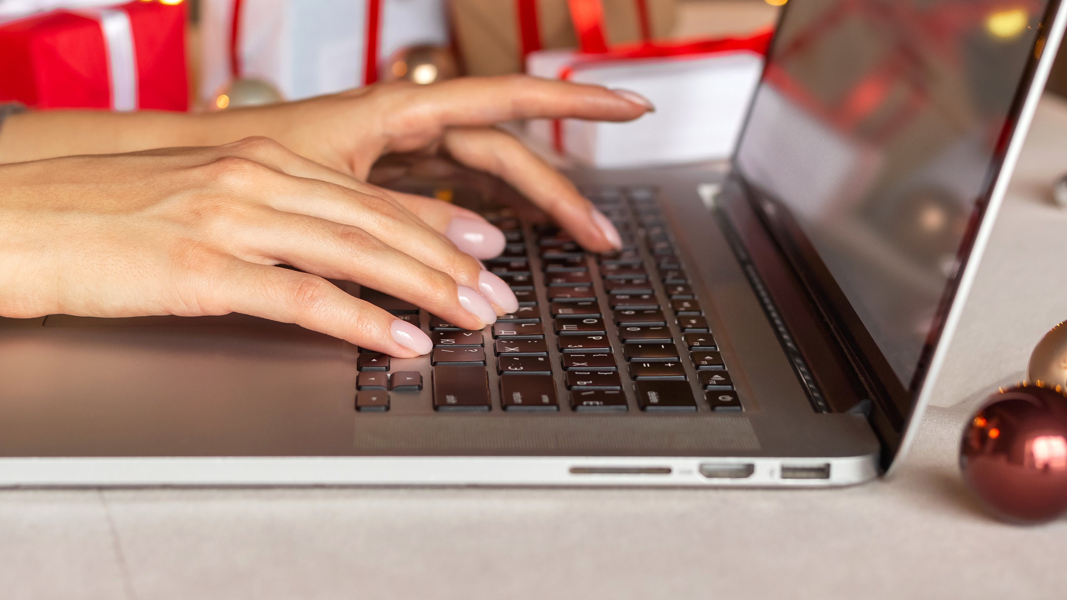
### Camera-to-white gift box with red ribbon at pixel [669, 86] range?
(A) 39 inches
(B) 27 inches
(B) 27 inches

### How far away from the viewer does the white box with red ribbon at pixel [317, 11] sit?
(A) 7 inches
(B) 29 inches
(C) 14 inches
(B) 29 inches

### I need the actual distance from the white gift box with red ribbon at pixel [669, 86] to the laptop keyboard at pixel [569, 330], not the on-screen one.
(A) 7 inches
(B) 14 inches
(A) 7 inches

